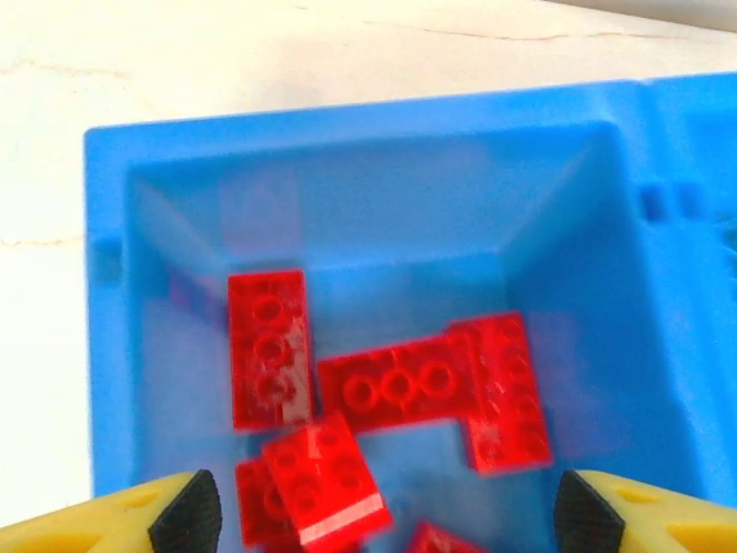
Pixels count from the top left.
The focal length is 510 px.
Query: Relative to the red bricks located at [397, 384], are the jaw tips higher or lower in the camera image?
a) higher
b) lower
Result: b
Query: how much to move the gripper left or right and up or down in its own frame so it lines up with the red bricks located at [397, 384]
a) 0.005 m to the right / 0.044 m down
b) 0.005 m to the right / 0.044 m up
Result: a
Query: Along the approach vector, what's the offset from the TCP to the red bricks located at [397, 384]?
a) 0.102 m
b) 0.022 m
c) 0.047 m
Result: a
